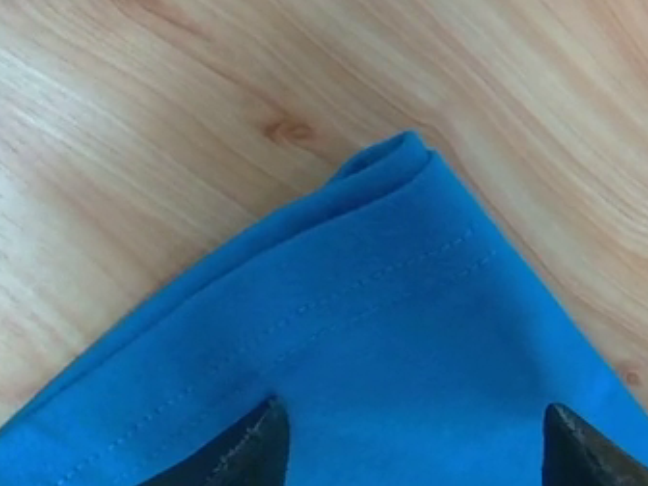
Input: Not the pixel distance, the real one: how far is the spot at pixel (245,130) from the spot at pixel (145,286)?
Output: Measured in 3D, the distance from the spot at pixel (245,130) to the spot at pixel (145,286) is 3.4 cm.
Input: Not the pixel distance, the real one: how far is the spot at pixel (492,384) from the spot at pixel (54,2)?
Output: Measured in 3D, the distance from the spot at pixel (492,384) to the spot at pixel (54,2) is 10.6 cm.
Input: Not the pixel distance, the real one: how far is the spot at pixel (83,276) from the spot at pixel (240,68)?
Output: Measured in 3D, the distance from the spot at pixel (83,276) to the spot at pixel (240,68) is 4.6 cm.
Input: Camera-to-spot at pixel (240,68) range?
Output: The camera sees the spot at pixel (240,68) at a depth of 13.7 cm.
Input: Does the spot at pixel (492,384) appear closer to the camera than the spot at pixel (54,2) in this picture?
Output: No
